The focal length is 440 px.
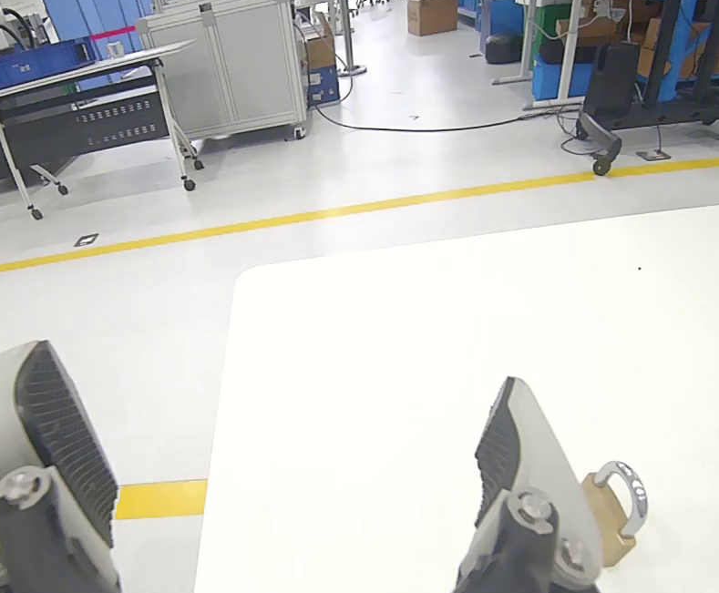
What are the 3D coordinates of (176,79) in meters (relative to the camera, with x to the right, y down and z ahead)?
(-1.143, -1.364, 2.754)

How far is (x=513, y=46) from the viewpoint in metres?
4.110

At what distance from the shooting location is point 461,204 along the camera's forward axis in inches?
83.83

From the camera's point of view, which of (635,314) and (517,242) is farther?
(517,242)

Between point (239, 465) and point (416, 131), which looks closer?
point (239, 465)

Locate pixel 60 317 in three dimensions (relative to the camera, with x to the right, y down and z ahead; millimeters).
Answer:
(-1237, 71, 1641)

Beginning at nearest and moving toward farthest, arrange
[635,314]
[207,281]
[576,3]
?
[635,314] < [207,281] < [576,3]

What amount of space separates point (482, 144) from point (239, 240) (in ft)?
4.929

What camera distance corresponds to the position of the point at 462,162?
8.162 ft

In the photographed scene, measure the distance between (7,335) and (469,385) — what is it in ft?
6.436

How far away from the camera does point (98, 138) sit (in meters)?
2.524

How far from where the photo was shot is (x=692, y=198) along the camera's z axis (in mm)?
1991

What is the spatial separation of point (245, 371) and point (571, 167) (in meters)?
2.335

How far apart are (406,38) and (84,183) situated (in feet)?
13.205

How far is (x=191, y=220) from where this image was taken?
7.325ft

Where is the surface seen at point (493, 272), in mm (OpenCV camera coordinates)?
(135, -23, 477)

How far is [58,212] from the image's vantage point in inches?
98.85

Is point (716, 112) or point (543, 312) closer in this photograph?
point (543, 312)

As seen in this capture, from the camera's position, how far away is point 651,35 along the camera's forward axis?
103.64 inches

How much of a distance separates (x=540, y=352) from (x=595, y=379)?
45mm

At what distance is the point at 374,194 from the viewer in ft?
7.501

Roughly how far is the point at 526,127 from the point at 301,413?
2.847 meters

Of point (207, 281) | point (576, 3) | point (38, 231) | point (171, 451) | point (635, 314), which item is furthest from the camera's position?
point (576, 3)
